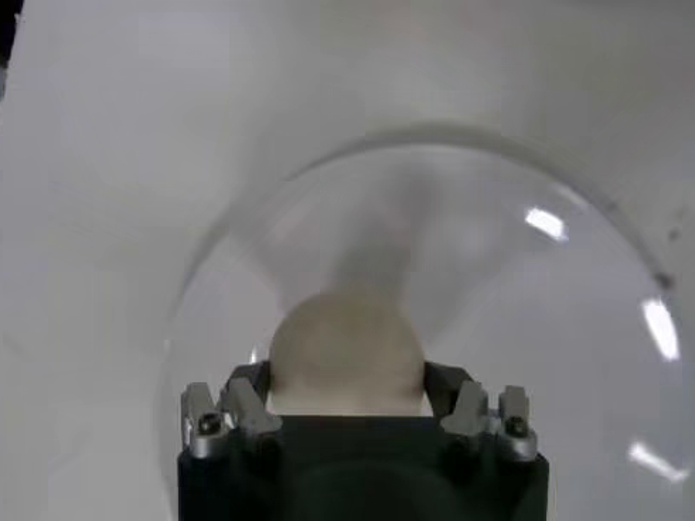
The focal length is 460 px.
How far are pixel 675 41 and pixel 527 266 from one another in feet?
0.57

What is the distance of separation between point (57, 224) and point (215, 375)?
14.2cm

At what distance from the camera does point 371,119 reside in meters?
0.30

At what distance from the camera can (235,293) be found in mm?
280

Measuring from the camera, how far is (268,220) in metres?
0.28

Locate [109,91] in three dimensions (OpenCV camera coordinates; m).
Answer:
(-0.154, -0.109, 0.290)

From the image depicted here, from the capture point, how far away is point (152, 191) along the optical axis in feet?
0.95

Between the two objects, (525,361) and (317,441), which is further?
(525,361)

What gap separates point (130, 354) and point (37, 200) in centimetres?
11.6

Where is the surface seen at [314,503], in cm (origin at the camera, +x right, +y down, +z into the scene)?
(-0.9, 6.4, 12.1)

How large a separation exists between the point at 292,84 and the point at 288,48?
0.02 metres

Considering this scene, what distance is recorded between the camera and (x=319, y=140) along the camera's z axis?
0.966 ft

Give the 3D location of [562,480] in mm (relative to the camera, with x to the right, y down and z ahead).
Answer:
(135, 138, 295)

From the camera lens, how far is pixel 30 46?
0.947 ft

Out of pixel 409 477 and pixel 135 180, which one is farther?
pixel 135 180

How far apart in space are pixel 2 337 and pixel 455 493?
0.30 meters

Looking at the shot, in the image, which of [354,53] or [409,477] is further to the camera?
[354,53]

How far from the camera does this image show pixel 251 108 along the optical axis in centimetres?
29.4

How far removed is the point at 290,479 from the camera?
129mm

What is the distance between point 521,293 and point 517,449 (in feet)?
0.54

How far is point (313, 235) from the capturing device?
28.3 centimetres
